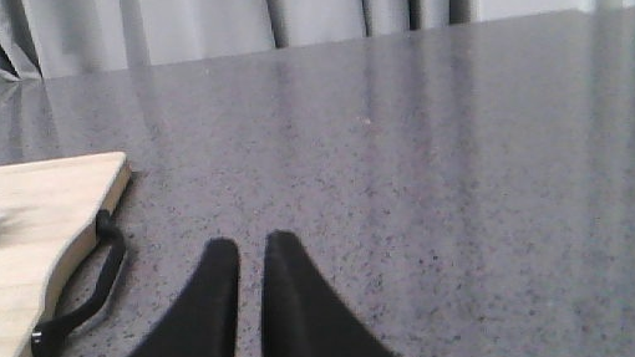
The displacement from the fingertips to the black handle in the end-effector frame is 9 centimetres to the left, 11 centimetres down and 11 centimetres forward.
